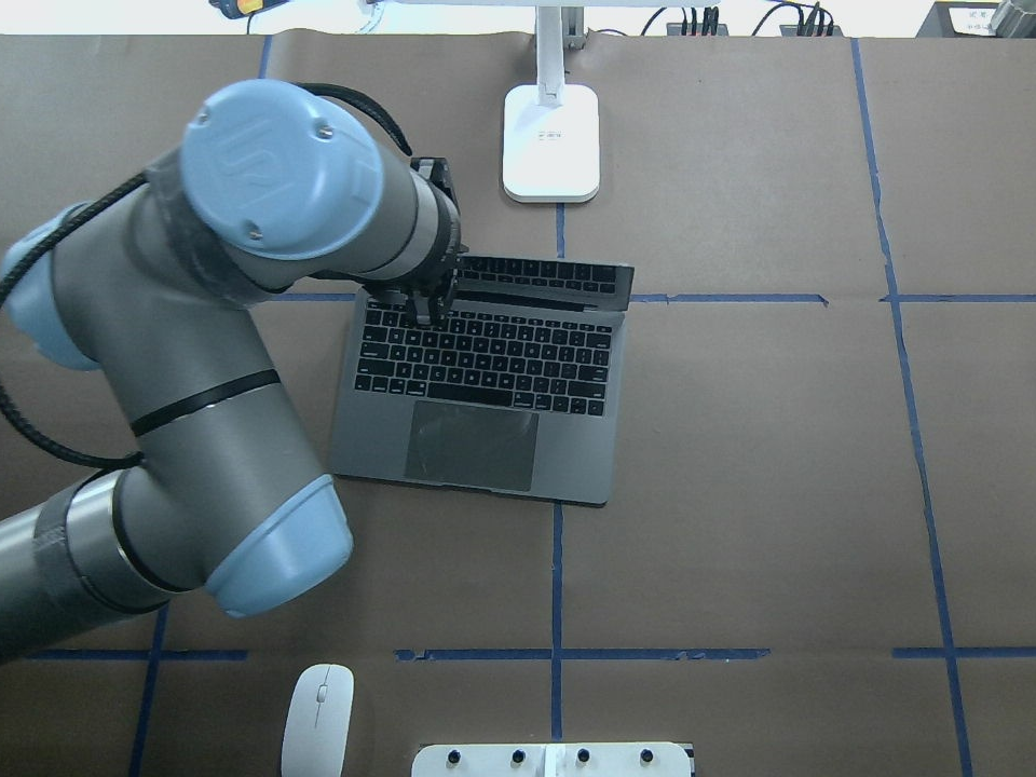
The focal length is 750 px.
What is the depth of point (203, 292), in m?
0.365
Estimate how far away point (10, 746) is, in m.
0.721
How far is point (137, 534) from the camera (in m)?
0.370
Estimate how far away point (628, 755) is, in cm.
71.2
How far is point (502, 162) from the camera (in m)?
0.943
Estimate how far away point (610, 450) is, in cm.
82.2
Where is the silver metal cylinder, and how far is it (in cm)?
(1012, 18), 107.6 cm
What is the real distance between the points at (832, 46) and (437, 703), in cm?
96.2
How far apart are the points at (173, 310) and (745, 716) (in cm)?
63.0
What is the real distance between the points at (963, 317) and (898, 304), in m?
0.076
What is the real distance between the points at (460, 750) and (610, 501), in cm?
28.2
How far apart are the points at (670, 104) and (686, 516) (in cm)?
54.7
